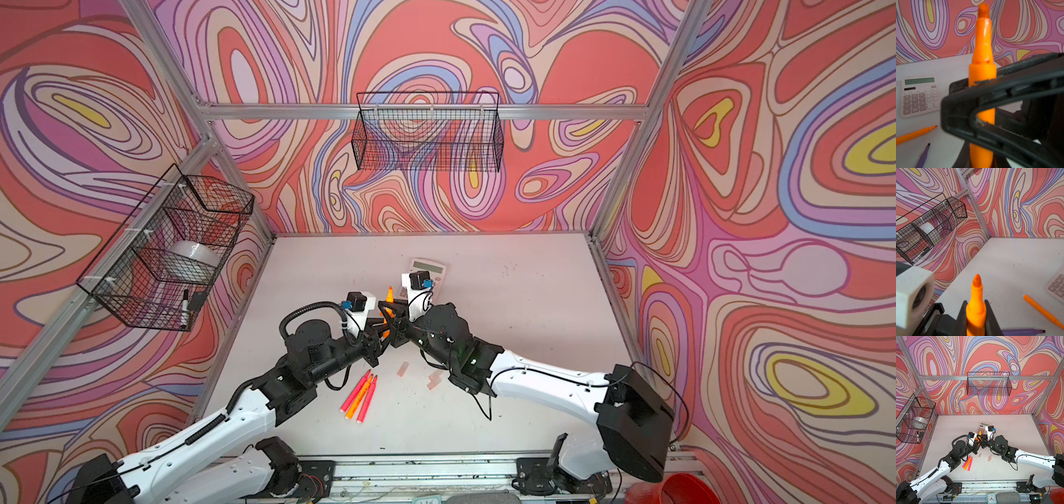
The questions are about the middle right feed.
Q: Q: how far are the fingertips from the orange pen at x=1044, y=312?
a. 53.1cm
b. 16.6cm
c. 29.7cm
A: c
